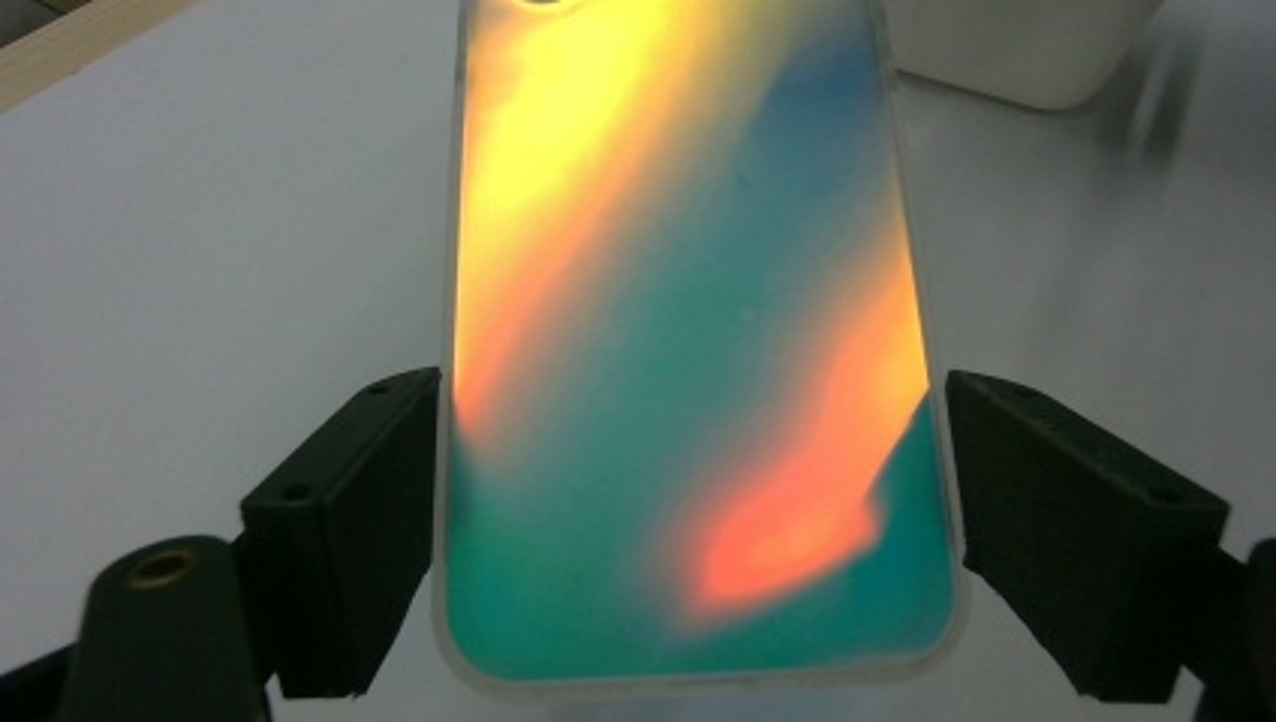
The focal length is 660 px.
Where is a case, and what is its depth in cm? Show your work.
Location: (678, 374)
Endpoints: (452, 341), (922, 341)
Size in the image = 922 - 452 = 470 px
Physical size ~ 6.5 cm
Distance from the camera = focal length * physical size / size in the image = 660 * 6.5 / 470 = 9.1 cm
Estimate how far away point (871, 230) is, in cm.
9.4
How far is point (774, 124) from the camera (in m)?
0.097
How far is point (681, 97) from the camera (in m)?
0.099
